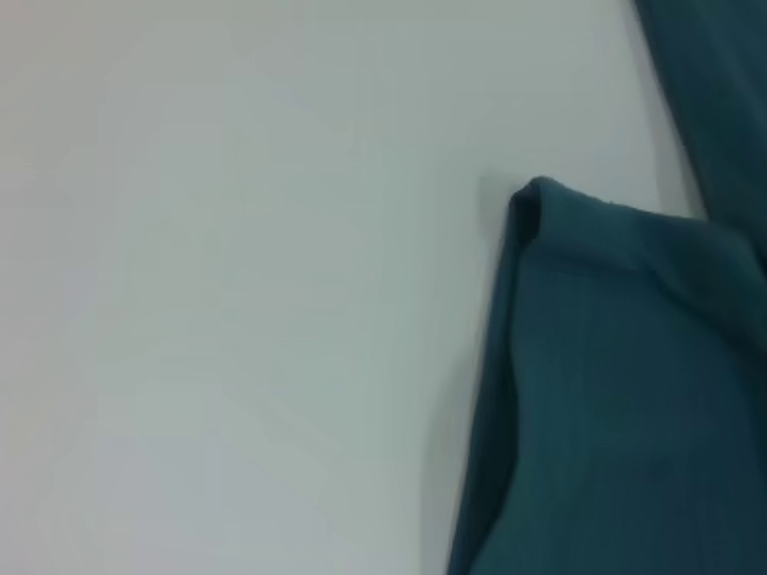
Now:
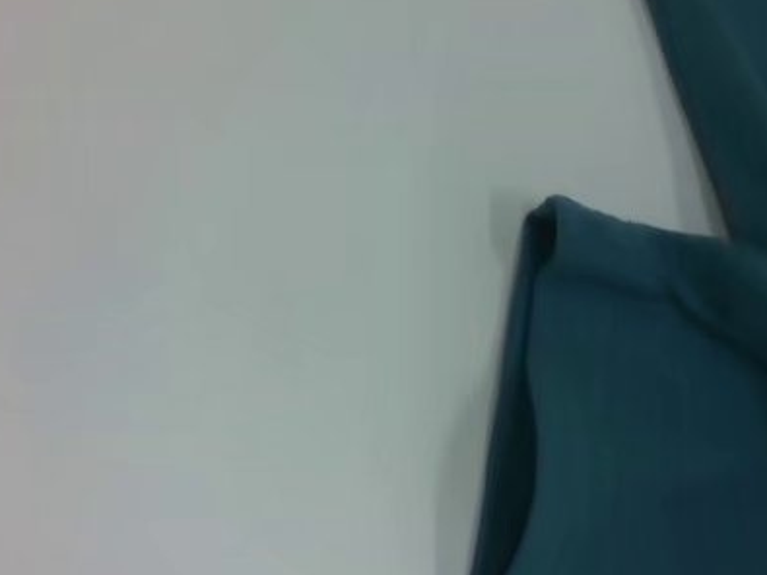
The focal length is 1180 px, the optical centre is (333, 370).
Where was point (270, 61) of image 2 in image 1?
[265, 43]
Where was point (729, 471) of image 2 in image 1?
[703, 442]
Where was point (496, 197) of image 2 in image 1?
[482, 177]
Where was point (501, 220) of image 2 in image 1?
[488, 201]
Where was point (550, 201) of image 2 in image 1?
[535, 182]
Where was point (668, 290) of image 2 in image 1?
[648, 269]
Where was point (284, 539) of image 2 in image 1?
[276, 502]
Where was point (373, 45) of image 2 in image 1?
[365, 29]
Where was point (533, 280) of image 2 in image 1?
[517, 258]
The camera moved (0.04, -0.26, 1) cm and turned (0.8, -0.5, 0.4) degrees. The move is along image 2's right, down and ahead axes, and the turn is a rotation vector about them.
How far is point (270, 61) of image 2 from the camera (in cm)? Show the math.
Match in image 1: (265, 43)
Lens distortion: small
Corrected for the turn = (265, 43) rotated by (-0.8, 0.5, -0.4) degrees = (273, 61)
Disparity in x = 273 - 270 = 3 px, too small to triangulate
Depth by eye ≈ 28.8 cm
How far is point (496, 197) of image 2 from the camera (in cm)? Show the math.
Match in image 1: (482, 177)
Lens distortion: small
Corrected for the turn = (482, 177) rotated by (-0.8, 0.5, -0.4) degrees = (491, 193)
Disparity in x = 491 - 496 = -5 px, too small to triangulate
Depth by eye ≈ 29.2 cm
